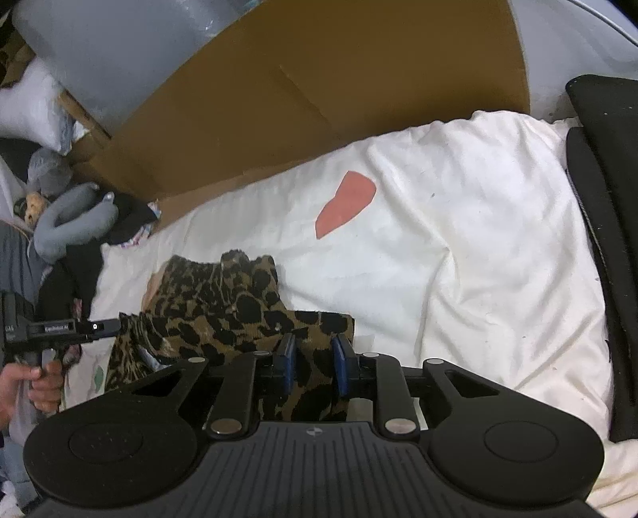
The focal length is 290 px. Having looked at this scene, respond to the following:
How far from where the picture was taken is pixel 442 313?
164 millimetres

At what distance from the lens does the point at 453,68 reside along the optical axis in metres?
0.213

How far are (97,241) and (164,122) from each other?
0.324 meters

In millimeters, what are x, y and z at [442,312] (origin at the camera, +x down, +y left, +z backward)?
(26, -75, -164)

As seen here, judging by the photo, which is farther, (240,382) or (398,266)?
(398,266)

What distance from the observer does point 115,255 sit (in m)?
0.530

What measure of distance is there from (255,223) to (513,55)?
334 mm

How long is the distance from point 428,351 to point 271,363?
102mm

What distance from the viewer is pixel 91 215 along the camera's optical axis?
1.863ft

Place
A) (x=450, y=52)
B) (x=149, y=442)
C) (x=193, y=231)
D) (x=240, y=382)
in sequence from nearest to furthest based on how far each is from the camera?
(x=149, y=442)
(x=240, y=382)
(x=450, y=52)
(x=193, y=231)

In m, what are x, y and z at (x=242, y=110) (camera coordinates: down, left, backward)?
(-0.222, 0.105, -0.360)

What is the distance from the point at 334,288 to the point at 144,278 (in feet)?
1.161

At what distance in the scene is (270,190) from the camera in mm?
364

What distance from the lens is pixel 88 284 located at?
19.22 inches

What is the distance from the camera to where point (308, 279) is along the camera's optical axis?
24.2 centimetres

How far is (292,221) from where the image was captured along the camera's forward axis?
0.986 ft

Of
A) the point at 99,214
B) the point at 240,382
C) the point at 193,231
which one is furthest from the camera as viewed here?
the point at 99,214

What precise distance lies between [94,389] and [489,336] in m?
0.511

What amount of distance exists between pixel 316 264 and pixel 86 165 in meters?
0.733

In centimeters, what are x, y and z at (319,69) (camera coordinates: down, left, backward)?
(-21.4, -0.2, -26.4)

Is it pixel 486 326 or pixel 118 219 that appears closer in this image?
pixel 486 326

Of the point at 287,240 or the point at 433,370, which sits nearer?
the point at 433,370

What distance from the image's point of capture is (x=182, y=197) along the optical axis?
610 mm
